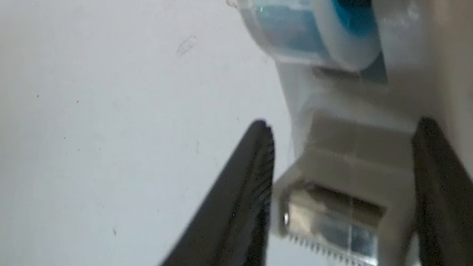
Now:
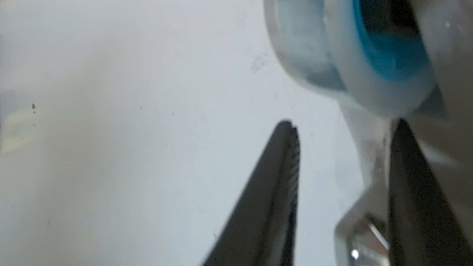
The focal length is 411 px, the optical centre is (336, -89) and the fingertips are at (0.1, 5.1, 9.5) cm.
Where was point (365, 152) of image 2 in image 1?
[303, 121]
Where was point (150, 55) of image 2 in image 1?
[55, 39]
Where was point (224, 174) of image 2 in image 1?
[134, 165]
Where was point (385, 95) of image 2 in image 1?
[348, 49]
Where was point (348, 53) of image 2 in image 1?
[319, 9]
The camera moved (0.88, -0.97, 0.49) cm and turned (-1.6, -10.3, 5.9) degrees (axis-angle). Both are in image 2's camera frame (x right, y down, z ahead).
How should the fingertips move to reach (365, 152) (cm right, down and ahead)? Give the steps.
Same point in image 1: (303, 121)
Lens distortion: small
With the camera's turn undone = (303, 121) rotated by (1.6, 10.3, -5.9) degrees = (398, 106)
Parallax in y = 106 - 152 = -46 px
Pixels from centre = 106 - (-89) = 195 px
Depth = (focal length * move down - pixels from centre * move ahead) / parallax = (411 * (-0.97) - 195 * 0.49) / (-46) = (-398.67 - 95.55) / (-46) = -494.22 / (-46) = 10.7 cm
Right of the camera ≈ 0.7 cm
Down from the camera ≈ 5.9 cm
From the fingertips = (right, down, depth) - fingertips = (0.7, 5.9, 10.7) - (0.1, 5.1, 9.5) = (0.6, 0.8, 1.2) cm
Between the fingers? maybe
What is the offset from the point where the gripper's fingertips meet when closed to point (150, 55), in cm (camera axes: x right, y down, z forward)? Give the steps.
Same point in image 1: (55, 39)
Lens distortion: small, but non-square pixels can throw off triangulation
Depth by eye ≈ 26.9 cm
Right of the camera ≈ -12.3 cm
Down from the camera ≈ 8.8 cm
From the fingertips = (right, down, depth) - fingertips = (-12.3, 8.8, 26.9) - (0.1, 5.1, 9.5) = (-12.4, 3.7, 17.4) cm
Between the fingers? no
